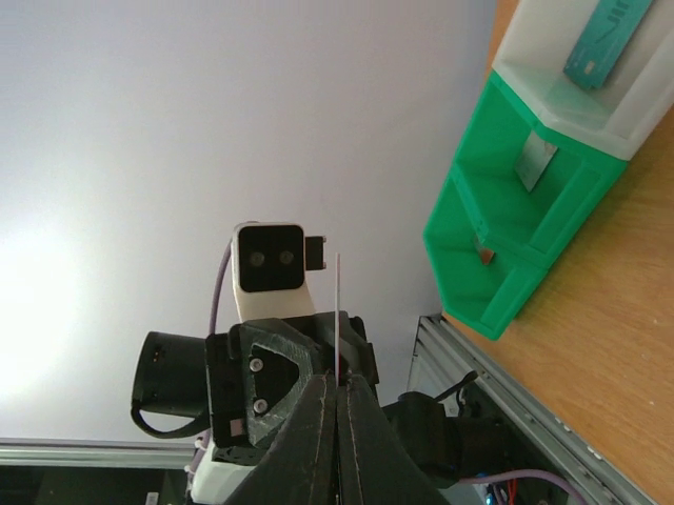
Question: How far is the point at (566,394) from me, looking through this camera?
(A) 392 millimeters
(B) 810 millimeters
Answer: (A)

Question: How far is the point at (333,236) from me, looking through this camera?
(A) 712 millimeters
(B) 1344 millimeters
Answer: (A)

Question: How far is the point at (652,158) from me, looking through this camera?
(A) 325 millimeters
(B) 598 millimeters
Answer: (A)

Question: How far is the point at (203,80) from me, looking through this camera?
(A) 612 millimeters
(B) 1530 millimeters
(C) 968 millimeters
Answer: (A)

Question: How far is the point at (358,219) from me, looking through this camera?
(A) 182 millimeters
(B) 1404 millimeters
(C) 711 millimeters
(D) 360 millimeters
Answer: (C)

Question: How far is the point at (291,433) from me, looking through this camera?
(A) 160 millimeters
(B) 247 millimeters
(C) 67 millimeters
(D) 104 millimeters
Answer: (C)

